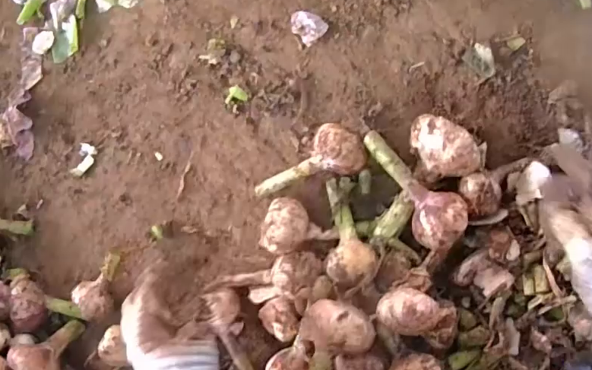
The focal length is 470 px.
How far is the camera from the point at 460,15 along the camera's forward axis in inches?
18.86

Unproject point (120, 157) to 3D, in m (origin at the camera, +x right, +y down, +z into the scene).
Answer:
(-0.205, -0.035, 0.523)

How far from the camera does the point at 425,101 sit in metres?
0.48

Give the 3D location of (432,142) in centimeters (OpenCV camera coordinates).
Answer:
(12.6, -4.1, 41.8)

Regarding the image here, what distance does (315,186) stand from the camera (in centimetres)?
48.3

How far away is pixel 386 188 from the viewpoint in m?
0.48

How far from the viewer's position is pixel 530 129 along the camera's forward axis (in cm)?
46.3

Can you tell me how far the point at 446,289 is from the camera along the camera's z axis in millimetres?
445

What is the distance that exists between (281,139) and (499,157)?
23.8cm

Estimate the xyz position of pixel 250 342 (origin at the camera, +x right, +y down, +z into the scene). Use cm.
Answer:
(-4.8, 16.9, 48.0)

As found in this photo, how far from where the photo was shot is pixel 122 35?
0.54 meters

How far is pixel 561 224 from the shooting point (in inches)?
11.87

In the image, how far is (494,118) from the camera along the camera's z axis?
472 millimetres

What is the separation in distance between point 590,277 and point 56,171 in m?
0.58
